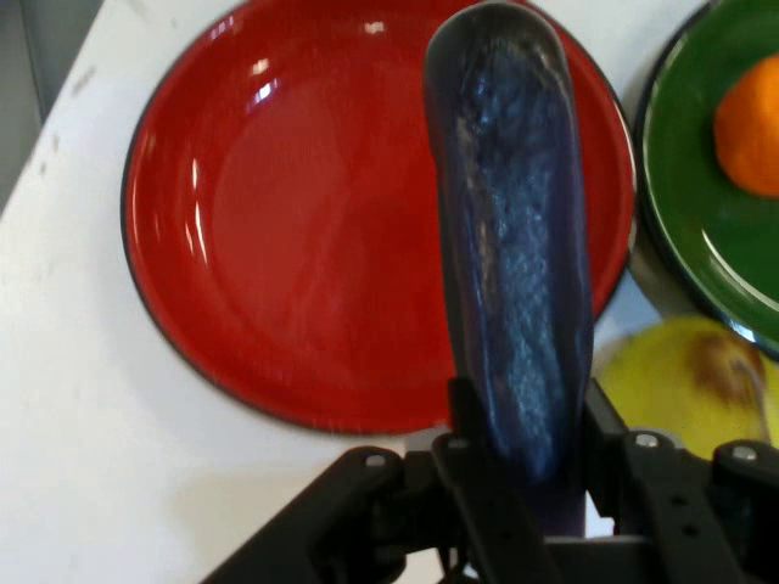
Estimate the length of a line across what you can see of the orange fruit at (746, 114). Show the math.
Real size: about 5.4 cm
Endpoints: (746, 73), (746, 189)
Apparent size = 189 - 73 = 116 px
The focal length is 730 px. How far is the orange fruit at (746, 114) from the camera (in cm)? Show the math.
Distance = focal length * real size / apparent size = 730 * 5.4 / 116 = 34.0 cm
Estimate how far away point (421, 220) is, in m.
0.378
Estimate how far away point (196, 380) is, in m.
0.369
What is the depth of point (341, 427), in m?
0.331
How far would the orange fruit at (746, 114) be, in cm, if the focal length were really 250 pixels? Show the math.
Distance = focal length * real size / apparent size = 250 * 5.4 / 116 = 11.6 cm
